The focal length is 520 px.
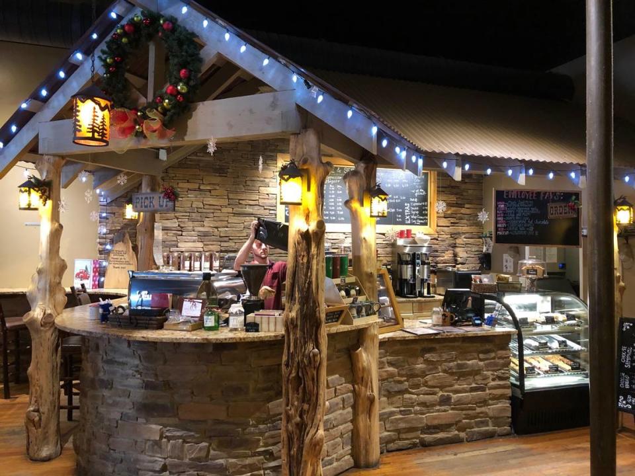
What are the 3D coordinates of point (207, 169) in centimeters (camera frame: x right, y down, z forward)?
(-171, -106, 805)

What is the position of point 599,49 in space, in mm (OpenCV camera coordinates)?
(1658, -1110, 3049)

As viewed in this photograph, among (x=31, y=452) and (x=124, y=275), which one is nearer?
(x=31, y=452)

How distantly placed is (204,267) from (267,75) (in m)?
4.14

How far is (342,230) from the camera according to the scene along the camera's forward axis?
27.6 feet

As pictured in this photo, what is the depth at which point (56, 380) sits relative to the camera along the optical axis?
5.31 metres

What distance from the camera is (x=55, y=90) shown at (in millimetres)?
5367

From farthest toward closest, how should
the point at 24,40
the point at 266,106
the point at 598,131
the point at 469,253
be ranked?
the point at 469,253, the point at 24,40, the point at 266,106, the point at 598,131

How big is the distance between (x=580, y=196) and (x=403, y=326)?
3.27 m

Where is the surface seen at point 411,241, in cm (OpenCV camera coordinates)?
(152, 6, 834)

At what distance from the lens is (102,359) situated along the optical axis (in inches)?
184

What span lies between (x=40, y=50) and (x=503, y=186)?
8.02 metres

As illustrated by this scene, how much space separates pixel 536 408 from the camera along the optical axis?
5.82 metres

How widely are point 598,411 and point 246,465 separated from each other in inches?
107

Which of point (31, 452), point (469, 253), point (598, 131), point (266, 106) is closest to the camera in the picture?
point (598, 131)

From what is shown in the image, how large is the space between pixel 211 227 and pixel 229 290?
7.60 feet

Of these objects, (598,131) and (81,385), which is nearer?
(598,131)

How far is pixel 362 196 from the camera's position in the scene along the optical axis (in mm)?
5285

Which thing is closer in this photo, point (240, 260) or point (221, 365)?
point (221, 365)

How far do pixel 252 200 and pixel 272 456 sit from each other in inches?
181

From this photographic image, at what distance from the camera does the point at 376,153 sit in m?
4.29

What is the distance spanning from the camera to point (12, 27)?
6992 mm

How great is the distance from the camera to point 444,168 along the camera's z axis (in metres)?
5.34
